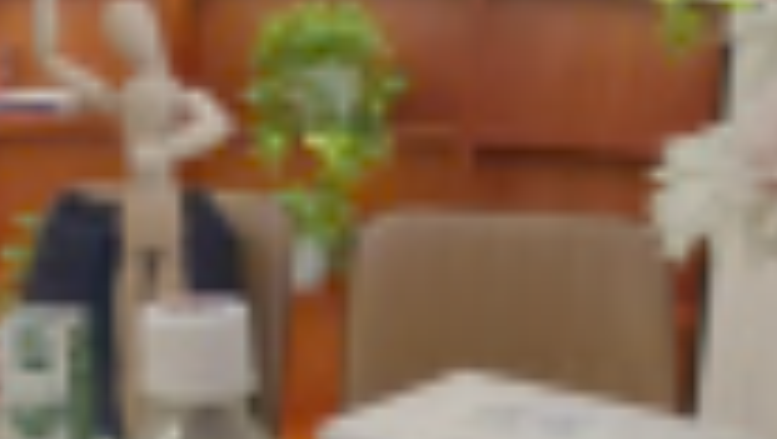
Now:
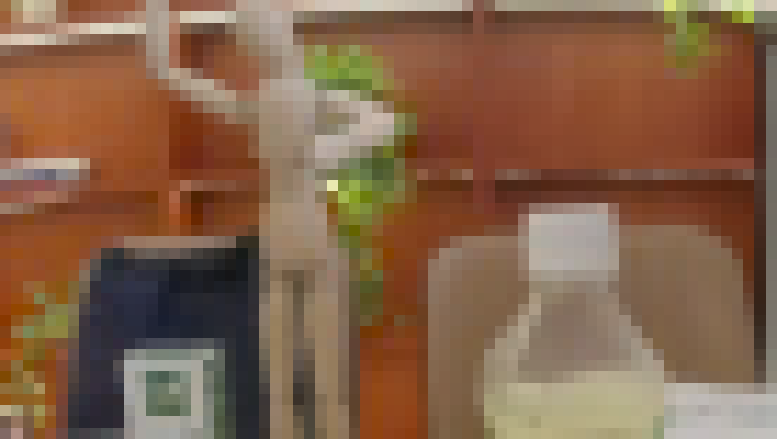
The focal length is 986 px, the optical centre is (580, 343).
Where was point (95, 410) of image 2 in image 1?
hidden
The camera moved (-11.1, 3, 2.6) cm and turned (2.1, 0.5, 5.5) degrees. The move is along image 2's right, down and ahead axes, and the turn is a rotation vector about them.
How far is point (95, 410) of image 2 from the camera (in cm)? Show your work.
Match in image 1: hidden, so can't triangulate
Depth ≈ 108.9 cm
